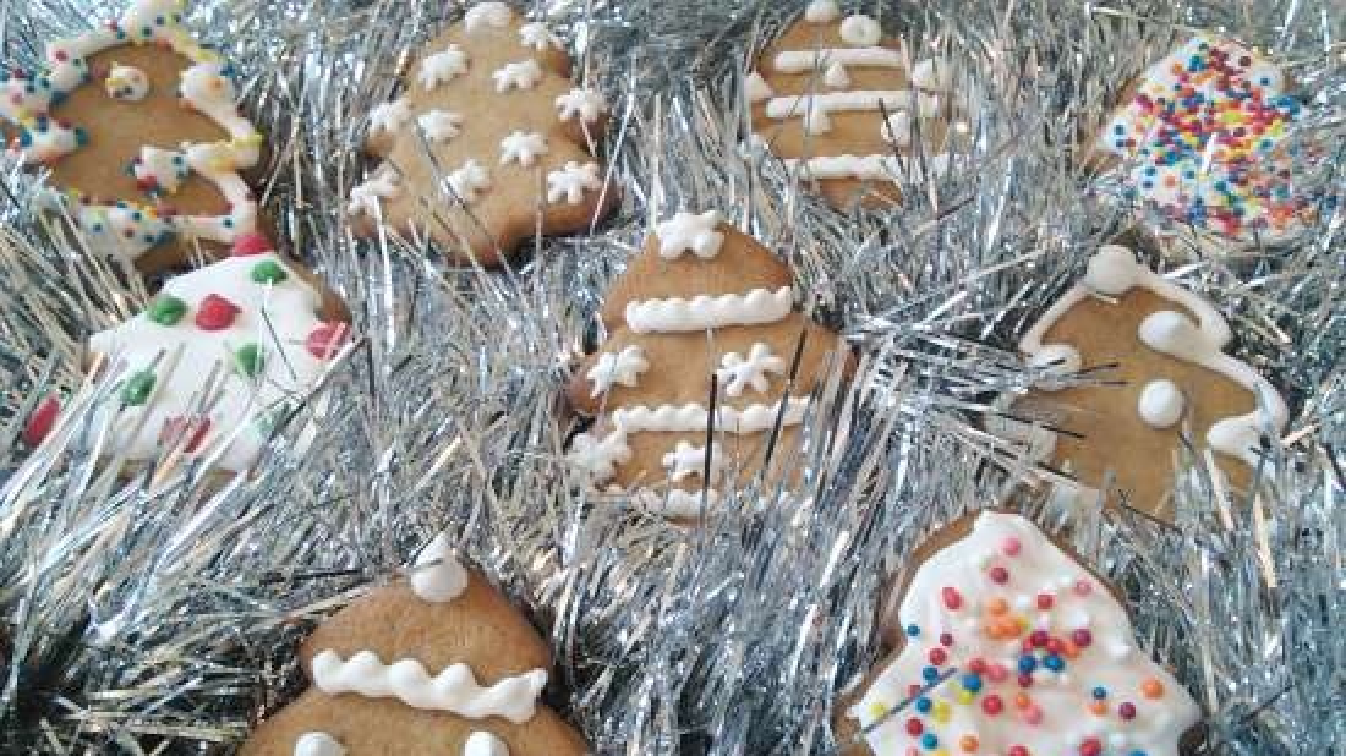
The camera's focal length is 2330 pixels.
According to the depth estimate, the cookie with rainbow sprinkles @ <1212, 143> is 63.1 cm from the camera.
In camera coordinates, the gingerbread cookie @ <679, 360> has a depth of 57.2 cm.
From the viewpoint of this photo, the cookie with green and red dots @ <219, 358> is 57.5 cm away.
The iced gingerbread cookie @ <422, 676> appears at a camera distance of 48.8 cm.
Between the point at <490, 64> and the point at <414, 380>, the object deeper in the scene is the point at <490, 64>.
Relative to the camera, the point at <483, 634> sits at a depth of 49.3 cm.
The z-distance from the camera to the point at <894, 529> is 51.4 cm.
